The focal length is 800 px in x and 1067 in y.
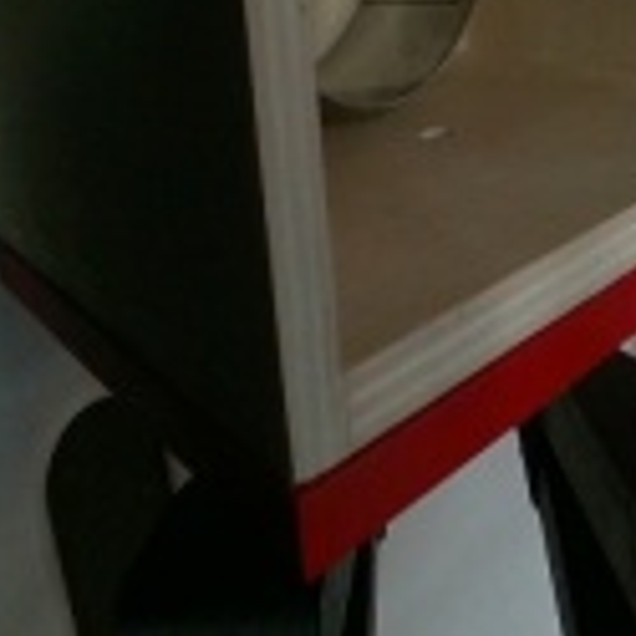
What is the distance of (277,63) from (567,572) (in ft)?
0.25

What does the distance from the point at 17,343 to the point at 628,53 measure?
0.11 m

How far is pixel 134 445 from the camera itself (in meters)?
0.15

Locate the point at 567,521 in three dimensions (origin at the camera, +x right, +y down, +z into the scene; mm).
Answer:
(36, 22, 115)

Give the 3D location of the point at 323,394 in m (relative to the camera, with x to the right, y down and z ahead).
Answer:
(0.001, 0.005, 0.070)

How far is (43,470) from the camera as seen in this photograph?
0.14 meters

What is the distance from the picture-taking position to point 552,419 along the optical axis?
0.349ft

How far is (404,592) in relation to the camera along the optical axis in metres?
0.19

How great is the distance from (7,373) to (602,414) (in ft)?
0.31

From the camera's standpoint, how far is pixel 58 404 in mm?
141

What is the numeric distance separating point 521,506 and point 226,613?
5.98 inches

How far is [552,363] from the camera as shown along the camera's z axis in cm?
8.9

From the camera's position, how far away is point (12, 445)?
139 millimetres

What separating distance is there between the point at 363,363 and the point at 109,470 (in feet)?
0.28

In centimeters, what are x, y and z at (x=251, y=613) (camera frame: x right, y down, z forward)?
(-0.6, 2.0, 7.5)

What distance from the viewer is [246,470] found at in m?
0.08

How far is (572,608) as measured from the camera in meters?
0.11
